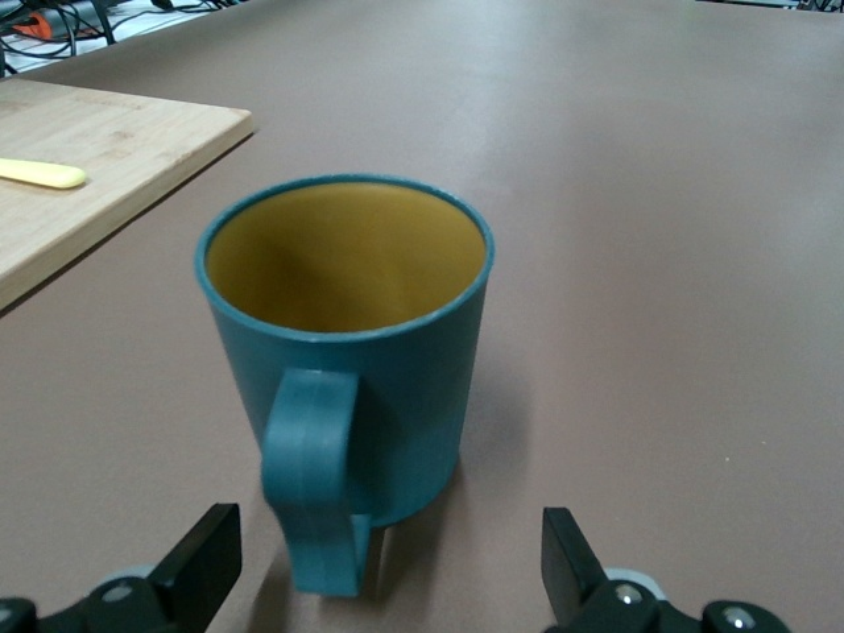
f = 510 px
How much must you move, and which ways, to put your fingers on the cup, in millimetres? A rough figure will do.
Left by 7 millimetres, up by 61 millimetres, back by 47 millimetres
